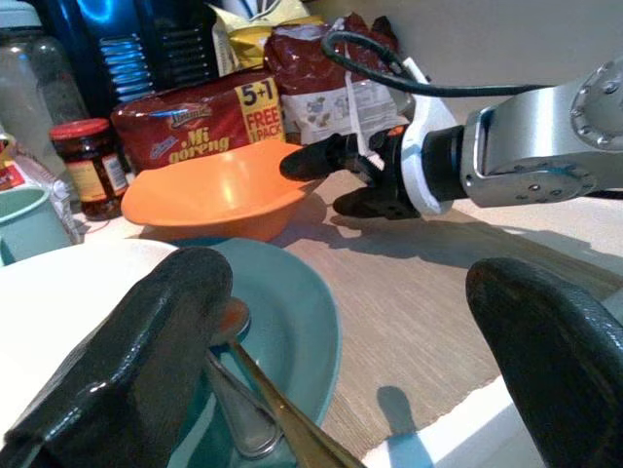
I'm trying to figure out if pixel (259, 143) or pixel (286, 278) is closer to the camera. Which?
Pixel (286, 278).

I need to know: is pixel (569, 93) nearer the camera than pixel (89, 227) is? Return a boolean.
True

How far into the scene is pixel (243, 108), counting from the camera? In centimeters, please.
About 44.0 centimetres.

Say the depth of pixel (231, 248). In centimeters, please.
About 28.6 centimetres.

